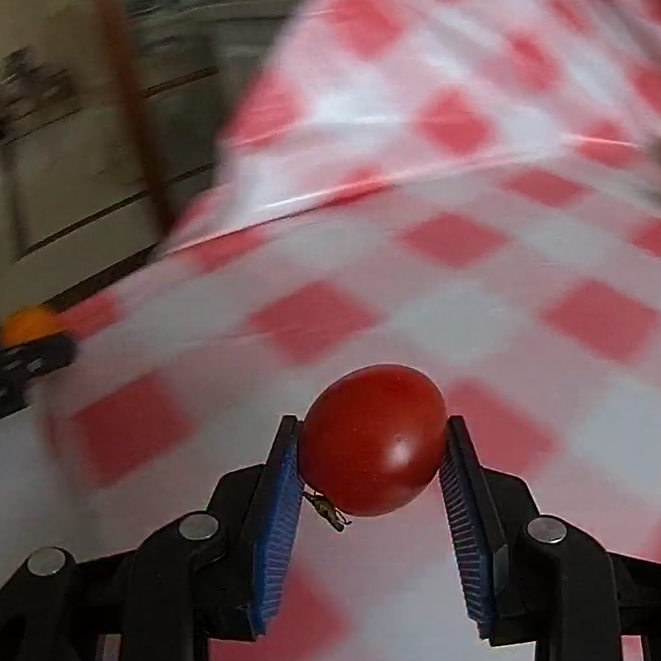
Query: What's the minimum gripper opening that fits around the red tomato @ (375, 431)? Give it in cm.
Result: 3.0
